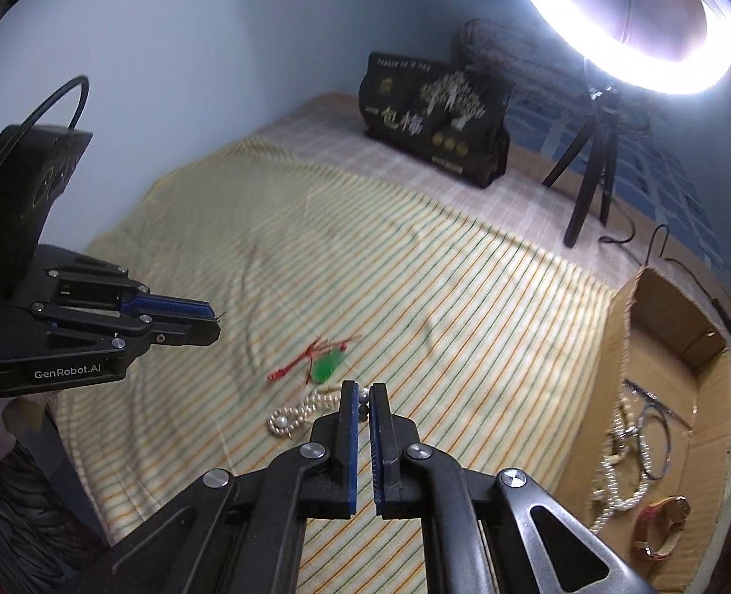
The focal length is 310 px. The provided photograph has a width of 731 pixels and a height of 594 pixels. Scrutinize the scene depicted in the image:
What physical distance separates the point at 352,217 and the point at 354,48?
0.548m

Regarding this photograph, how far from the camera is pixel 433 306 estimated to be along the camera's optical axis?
0.255 metres

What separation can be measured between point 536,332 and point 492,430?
0.098 meters

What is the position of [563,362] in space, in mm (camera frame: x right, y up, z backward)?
(167, -53, -218)

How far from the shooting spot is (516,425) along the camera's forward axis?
0.625 ft

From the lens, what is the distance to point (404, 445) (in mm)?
82

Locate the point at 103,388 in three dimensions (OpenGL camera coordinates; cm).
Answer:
(-25.7, -8.7, -21.2)

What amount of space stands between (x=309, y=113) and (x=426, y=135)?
0.290m

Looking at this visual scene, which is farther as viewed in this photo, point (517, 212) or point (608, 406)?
point (517, 212)

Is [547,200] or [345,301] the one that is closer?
[345,301]

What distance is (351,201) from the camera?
1.128 feet

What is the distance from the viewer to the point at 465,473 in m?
0.069

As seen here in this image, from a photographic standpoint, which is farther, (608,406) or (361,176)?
(361,176)

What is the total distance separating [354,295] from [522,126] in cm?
60.1

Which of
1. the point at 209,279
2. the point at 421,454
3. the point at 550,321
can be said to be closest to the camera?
the point at 421,454

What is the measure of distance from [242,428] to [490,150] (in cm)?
38.9

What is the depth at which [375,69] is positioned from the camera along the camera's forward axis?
37.7 centimetres

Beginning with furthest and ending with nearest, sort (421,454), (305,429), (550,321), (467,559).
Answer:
(550,321) > (305,429) > (421,454) > (467,559)

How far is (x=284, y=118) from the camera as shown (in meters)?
0.526

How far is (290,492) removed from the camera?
5.8cm

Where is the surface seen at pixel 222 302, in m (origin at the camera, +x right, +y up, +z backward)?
(-0.133, -0.004, -0.265)

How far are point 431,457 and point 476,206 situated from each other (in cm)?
32.8

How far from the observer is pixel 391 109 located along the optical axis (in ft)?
1.283
